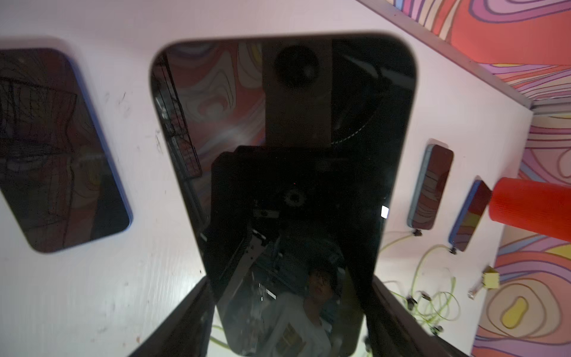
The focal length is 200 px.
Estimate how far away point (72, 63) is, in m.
0.157
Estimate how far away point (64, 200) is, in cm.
16.8
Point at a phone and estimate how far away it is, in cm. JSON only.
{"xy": [439, 156], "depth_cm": 36.3}
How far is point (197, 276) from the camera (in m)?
0.229
